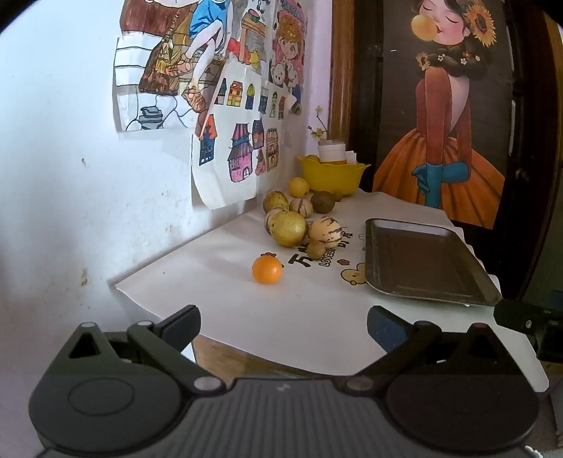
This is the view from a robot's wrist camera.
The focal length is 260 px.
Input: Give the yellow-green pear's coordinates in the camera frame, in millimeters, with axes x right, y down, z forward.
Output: [9, -21, 383]
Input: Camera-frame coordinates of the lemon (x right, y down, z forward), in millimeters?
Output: [39, -153, 679]
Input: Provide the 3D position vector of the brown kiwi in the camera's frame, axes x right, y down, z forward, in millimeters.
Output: [87, -92, 565]
